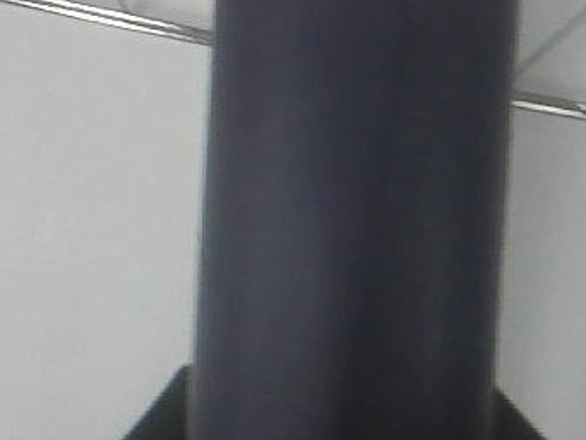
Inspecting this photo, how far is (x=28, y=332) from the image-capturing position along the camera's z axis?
0.328 meters

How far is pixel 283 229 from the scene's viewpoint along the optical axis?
0.086 m

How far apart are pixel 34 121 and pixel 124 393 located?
0.108m

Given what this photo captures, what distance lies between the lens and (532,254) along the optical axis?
1.118 feet

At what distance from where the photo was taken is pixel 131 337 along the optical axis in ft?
1.084

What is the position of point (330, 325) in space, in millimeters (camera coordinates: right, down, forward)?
(4, 10, 85)

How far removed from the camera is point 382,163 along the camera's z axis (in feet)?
0.280

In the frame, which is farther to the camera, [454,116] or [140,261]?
[140,261]

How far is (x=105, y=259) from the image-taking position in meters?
0.332

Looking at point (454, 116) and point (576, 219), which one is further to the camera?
point (576, 219)

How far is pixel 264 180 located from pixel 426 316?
21mm

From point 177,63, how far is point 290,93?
260mm

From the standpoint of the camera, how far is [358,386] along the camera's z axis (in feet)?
0.279

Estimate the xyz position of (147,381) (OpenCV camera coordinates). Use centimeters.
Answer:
(-5.4, 6.0, 33.0)

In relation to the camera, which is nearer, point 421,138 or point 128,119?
point 421,138

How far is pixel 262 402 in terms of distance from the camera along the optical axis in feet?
0.284

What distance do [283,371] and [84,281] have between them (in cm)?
25.7

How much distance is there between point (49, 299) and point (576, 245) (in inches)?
8.01

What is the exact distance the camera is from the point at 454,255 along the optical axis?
0.291ft

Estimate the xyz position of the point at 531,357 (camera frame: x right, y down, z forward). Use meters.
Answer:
(0.093, 0.053, 0.338)

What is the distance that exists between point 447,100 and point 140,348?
0.856 feet
